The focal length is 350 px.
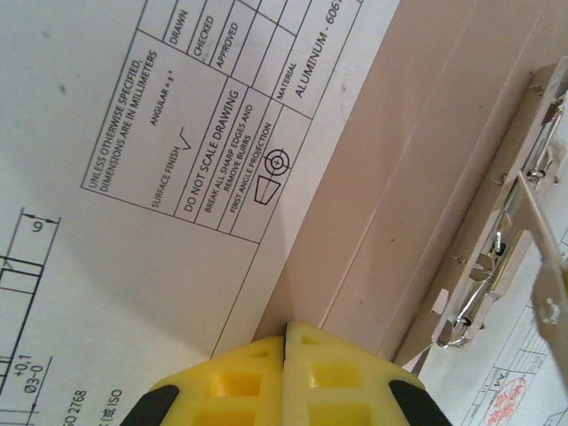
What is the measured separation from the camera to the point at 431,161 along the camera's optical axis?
9.2 centimetres

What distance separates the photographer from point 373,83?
0.079 meters

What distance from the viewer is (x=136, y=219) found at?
0.227 ft

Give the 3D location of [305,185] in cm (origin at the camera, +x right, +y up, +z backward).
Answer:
(0.6, 0.6, -8.1)

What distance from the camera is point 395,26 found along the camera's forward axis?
0.077m

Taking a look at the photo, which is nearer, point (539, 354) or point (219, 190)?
point (219, 190)

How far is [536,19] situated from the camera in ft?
0.298

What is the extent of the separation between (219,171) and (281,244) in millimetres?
23

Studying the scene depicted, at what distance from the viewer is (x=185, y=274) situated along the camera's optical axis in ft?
0.249

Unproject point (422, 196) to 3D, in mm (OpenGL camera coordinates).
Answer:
(38, 5, -94)

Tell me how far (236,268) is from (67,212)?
0.118 feet

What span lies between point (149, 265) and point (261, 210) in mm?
26

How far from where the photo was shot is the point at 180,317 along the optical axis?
78 mm

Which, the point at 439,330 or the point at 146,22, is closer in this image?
the point at 146,22

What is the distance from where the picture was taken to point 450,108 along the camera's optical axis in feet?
0.292

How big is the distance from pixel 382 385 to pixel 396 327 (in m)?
0.046

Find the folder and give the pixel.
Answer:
[399, 159]

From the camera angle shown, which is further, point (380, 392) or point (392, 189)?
point (392, 189)
